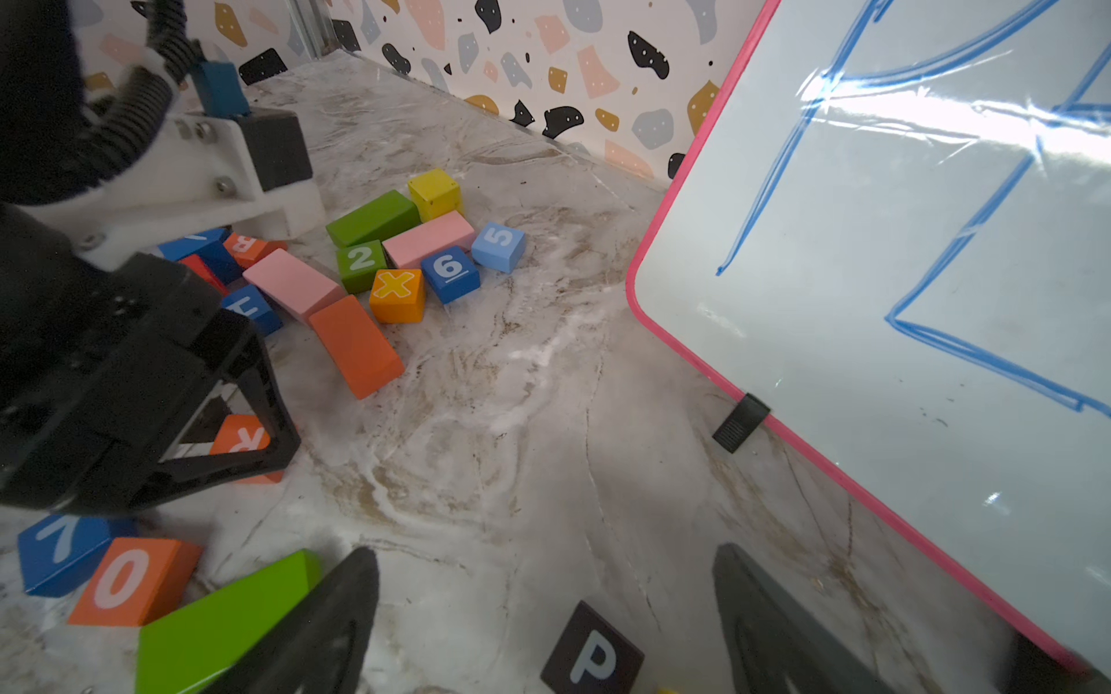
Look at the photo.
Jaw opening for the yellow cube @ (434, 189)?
Close to 3.6 centimetres.
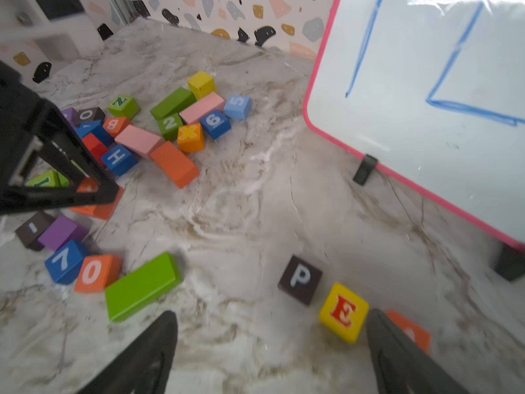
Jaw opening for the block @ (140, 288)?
Close to 3.1 centimetres.
